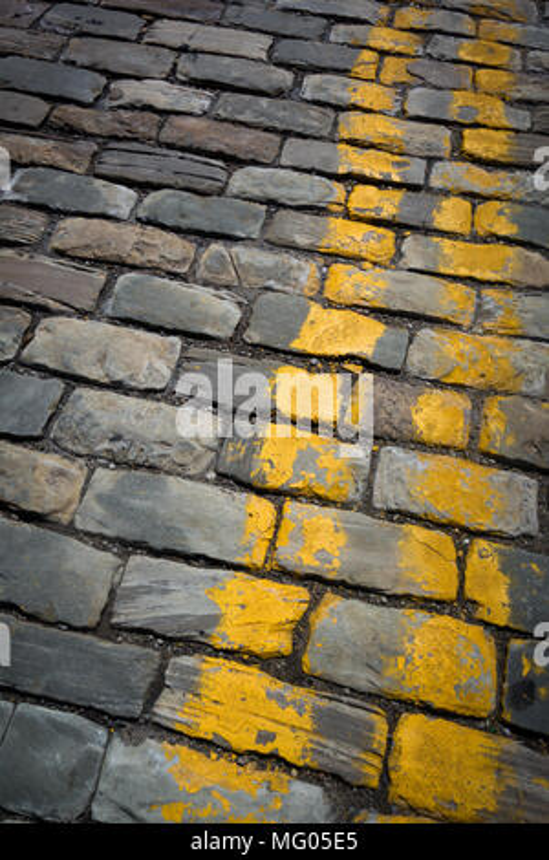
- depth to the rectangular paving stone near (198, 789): 61.1 centimeters
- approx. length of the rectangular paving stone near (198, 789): 23.0 centimeters
